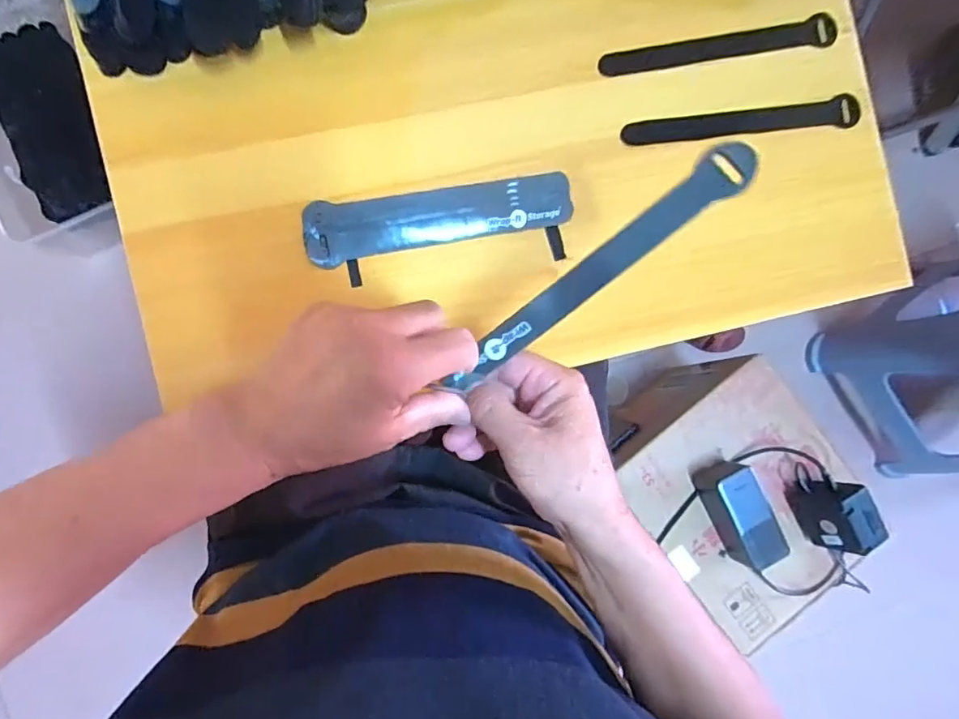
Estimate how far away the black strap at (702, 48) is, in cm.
40.9
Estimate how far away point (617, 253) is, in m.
0.286
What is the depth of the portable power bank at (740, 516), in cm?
65.7
